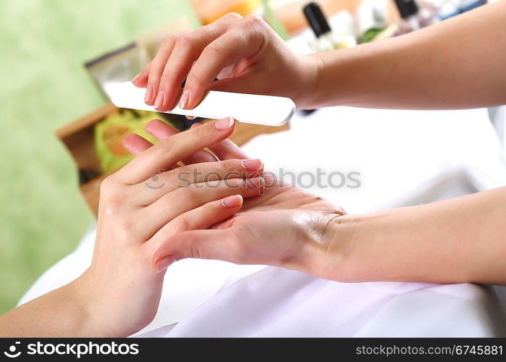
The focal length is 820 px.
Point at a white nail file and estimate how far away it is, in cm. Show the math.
Pixel: (214, 105)
Edge pixels: (107, 93), (292, 112)
Size in pixels = √((292 − 107)² + (112 − 93)²) = 186 px
True size ≈ 15.5 cm
Distance = focal length × true size ÷ size in pixels = 820 × 15.5 ÷ 186 = 68.3 cm
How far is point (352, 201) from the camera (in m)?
0.815
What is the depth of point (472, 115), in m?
0.929
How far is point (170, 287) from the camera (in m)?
0.770
